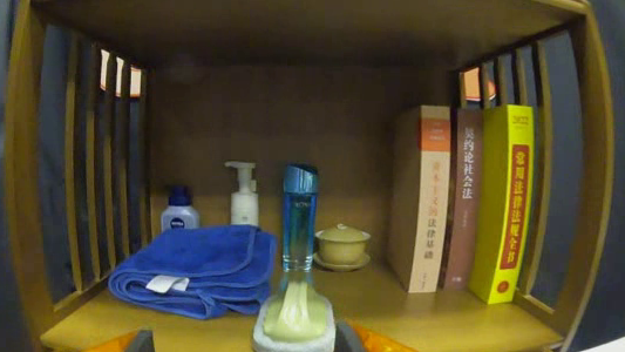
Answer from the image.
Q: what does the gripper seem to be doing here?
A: Looks like it's holding a pale green item with a whitish base at the shelf, maybe to put it down or wipe with it.
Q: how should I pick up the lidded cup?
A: gently, keep it level, lid may be loose
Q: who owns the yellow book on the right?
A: Can't tell who owns it from the photo.
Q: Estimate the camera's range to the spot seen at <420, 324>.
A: about 41.8 centimeters
